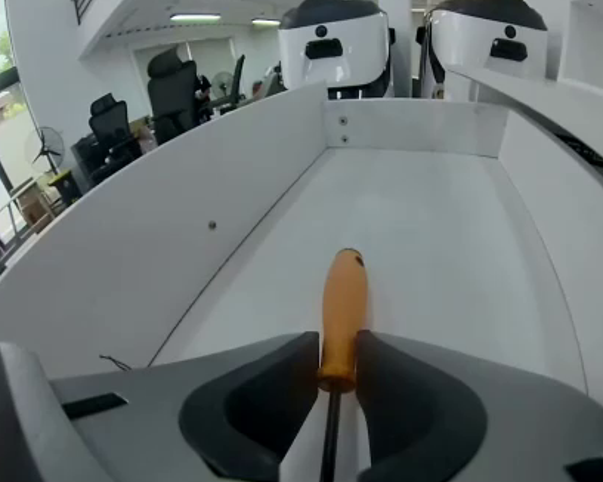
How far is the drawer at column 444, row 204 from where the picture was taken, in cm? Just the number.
19.4

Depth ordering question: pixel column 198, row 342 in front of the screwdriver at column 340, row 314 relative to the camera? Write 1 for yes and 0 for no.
0

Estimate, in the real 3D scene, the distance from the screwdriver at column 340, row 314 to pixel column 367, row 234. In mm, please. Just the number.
90

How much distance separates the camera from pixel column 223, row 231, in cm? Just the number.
20.0

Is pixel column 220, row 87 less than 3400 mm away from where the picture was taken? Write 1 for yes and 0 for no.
0

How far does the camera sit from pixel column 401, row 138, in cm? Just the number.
29.3

